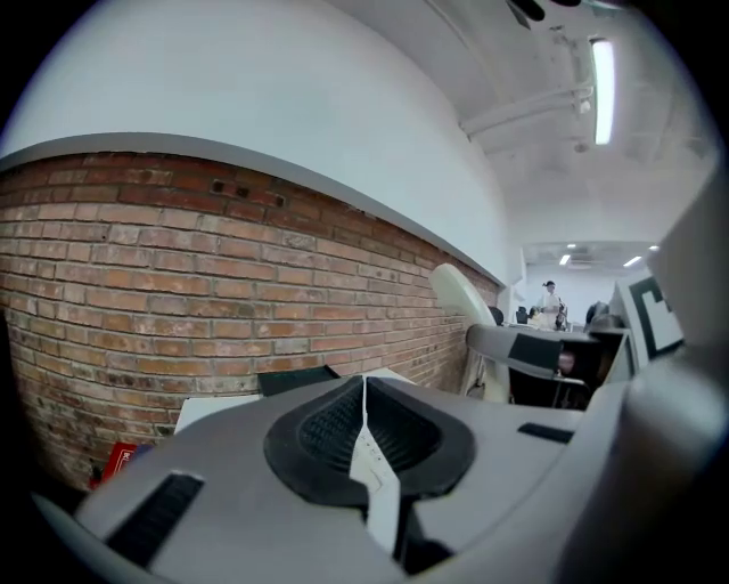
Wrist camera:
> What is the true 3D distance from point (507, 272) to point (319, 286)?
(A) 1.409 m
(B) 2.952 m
B
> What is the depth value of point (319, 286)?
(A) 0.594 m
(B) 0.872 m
A
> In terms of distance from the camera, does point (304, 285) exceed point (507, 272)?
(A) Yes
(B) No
B
